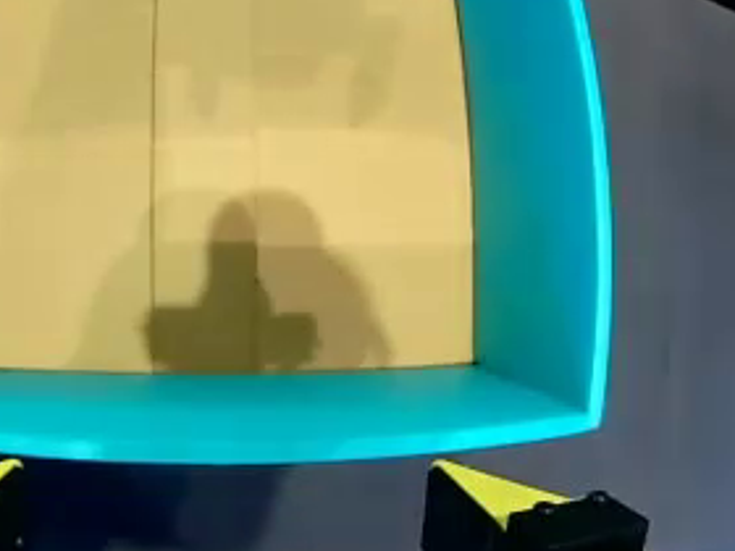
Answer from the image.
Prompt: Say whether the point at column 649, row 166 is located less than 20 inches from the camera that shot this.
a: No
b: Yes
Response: b

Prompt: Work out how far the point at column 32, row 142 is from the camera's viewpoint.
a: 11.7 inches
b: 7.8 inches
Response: a

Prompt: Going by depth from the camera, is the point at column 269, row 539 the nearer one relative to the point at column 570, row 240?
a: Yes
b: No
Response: b

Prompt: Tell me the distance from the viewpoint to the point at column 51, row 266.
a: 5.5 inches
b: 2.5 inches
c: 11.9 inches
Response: c

